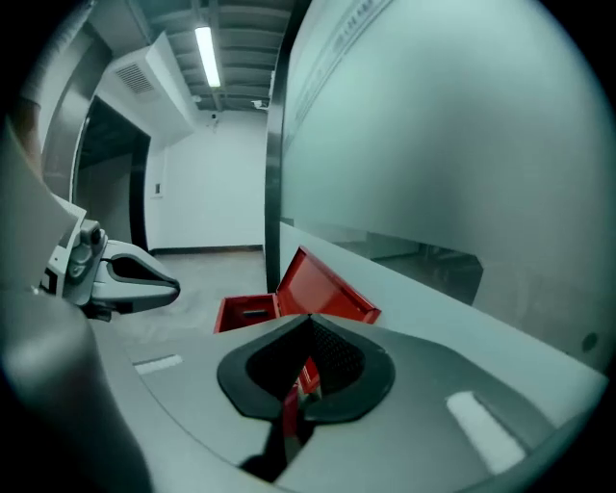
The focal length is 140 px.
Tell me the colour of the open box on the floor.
The open box is red.
If I'm looking through this camera, how far away is the spot at (281, 114)?
Close to 0.904 meters.
Judge whether the spot at (253, 222) lies more than 2 meters away from the camera. Return a boolean.
True
depth of the box located at (245, 310)
About 0.450 meters from the camera.
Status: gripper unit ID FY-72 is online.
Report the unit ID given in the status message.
FY-72
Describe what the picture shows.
A wide-angle view over a grey and black gripper shows an open red box beside a frosted glass panel, with another gripper at the left and a white-walled room lit by a ceiling light behind.
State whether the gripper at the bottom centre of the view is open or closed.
The gripper's fingertips are together at the front, so it looks closed.
Which sits further from the lens, the spot at (250, 125) or the spot at (405, 331)?
That's the spot at (250, 125).
